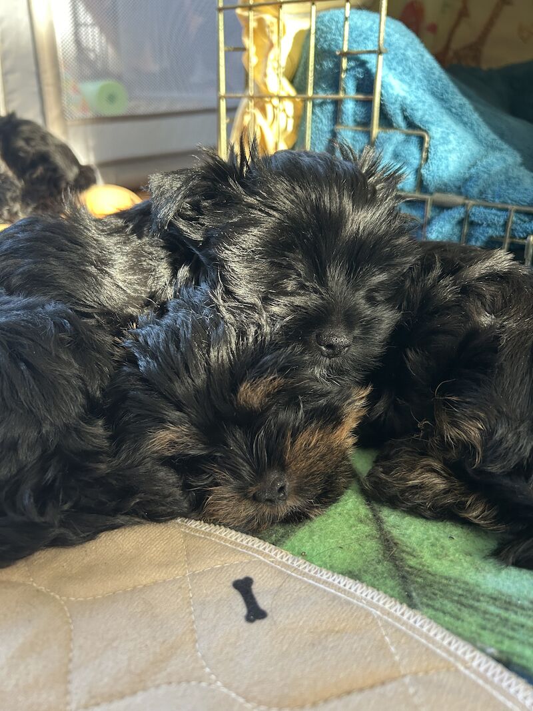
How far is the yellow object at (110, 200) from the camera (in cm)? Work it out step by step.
Endpoints: (84, 206), (133, 192)
True size: about 6.9 cm
Size in the image = sqrt((133 - 84)^2 + (206 - 192)^2) = 51 px
Focal length: about 560 px
Depth = focal length * true size / size in the image = 560 * 6.9 / 51 = 75.8 cm
